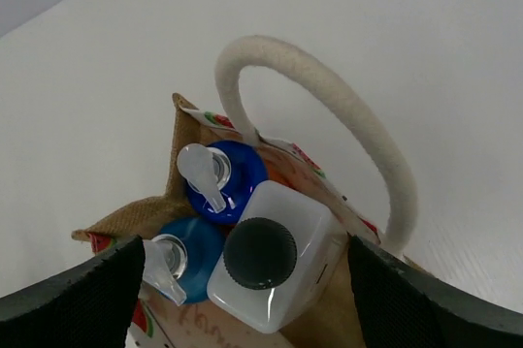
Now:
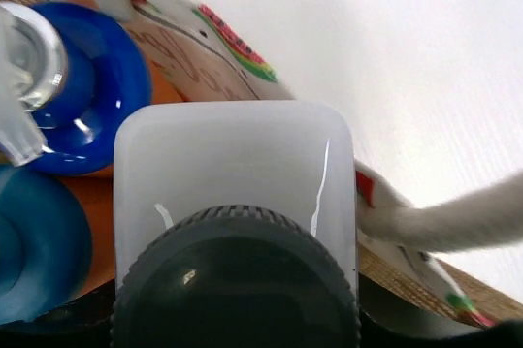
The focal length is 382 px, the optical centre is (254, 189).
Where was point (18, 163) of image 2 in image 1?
[213, 212]
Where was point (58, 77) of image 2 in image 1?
[228, 176]
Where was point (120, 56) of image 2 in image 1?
[252, 165]
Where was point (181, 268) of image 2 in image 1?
moved
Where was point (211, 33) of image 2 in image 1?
[297, 153]
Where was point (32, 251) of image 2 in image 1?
[205, 259]
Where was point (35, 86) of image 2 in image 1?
[217, 181]
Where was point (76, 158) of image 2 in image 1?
[228, 215]
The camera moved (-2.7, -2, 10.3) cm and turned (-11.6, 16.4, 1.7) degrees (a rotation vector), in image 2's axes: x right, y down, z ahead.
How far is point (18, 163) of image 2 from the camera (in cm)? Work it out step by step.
Same point in image 1: (213, 212)
Lens distortion: small
With the camera's turn undone = (213, 212) rotated by (11.6, -16.4, -1.7) degrees = (94, 136)
Disparity in x = 94 - 18 = 76 px
Pixels from centre = 94 - 254 = -160 px
Depth = (focal length × move right - pixels from centre × move ahead) / disparity = (382 × (-2.7) - (-160) × 10.3) / 76 = (-1031.4 - (-1648)) / 76 = 616.6 / 76 = 8.1 cm
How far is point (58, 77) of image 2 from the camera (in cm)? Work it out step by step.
Same point in image 1: (228, 176)
Lens distortion: small
With the camera's turn undone = (228, 176) rotated by (11.6, -16.4, -1.7) degrees = (108, 96)
Disparity in x = 108 - 58 = 50 px
Pixels from centre = 108 - 254 = -146 px
Depth = (focal length × move right - pixels from centre × move ahead) / disparity = (382 × (-2.7) - (-146) × 10.3) / 50 = (-1031.4 - (-1503.8)) / 50 = 472.4 / 50 = 9.4 cm
